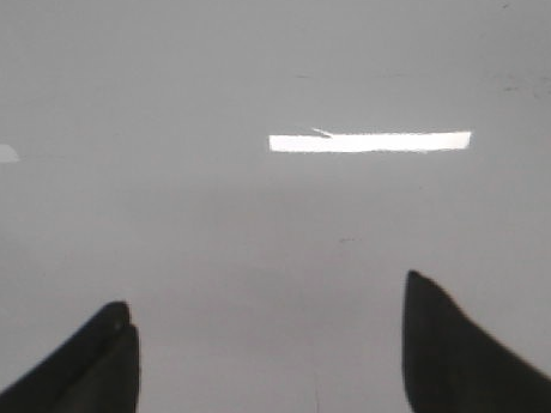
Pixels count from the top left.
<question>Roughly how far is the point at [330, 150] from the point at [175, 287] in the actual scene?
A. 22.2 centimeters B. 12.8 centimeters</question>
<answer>B. 12.8 centimeters</answer>
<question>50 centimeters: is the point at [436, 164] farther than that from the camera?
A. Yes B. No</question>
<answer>B. No</answer>
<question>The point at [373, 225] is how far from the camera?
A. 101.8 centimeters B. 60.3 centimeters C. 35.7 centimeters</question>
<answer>C. 35.7 centimeters</answer>
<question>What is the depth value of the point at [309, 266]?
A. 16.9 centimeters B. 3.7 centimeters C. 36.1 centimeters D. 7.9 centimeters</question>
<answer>C. 36.1 centimeters</answer>
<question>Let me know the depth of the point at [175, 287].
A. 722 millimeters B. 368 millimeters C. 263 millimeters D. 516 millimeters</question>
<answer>B. 368 millimeters</answer>
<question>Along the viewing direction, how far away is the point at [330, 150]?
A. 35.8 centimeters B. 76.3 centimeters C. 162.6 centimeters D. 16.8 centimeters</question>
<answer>A. 35.8 centimeters</answer>
